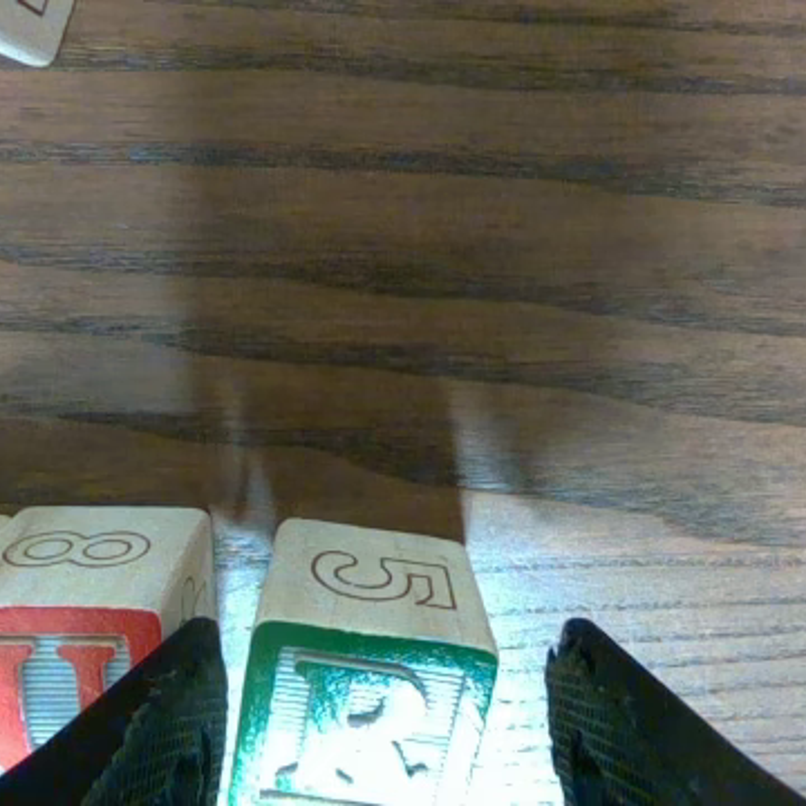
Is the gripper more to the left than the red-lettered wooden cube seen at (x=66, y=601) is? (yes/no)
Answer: No
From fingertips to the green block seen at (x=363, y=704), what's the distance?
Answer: 8 millimetres in a straight line.
